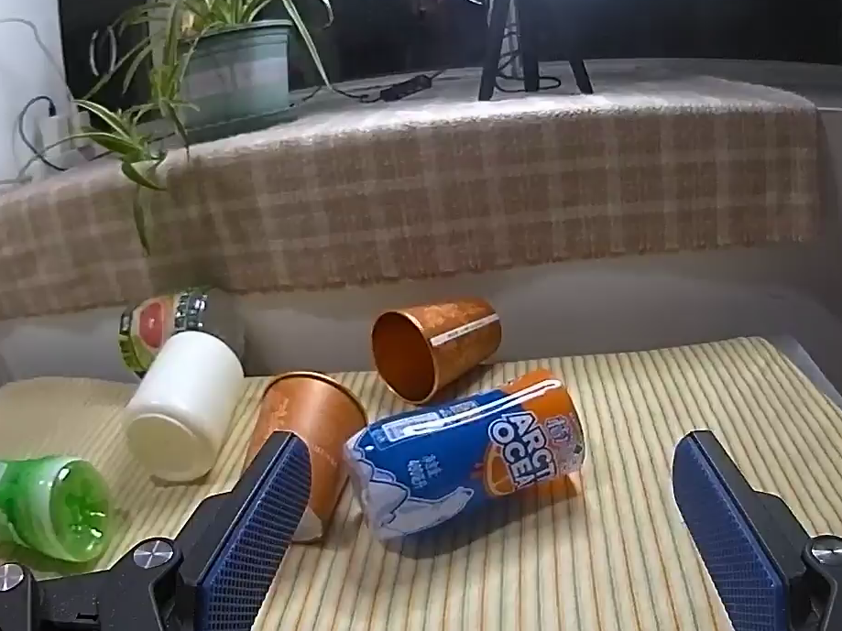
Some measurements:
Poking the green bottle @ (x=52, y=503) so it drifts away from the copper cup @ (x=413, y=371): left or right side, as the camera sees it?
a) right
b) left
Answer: a)
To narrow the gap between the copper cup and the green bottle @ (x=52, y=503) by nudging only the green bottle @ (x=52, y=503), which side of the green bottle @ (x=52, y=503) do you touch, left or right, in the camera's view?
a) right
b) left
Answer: b)
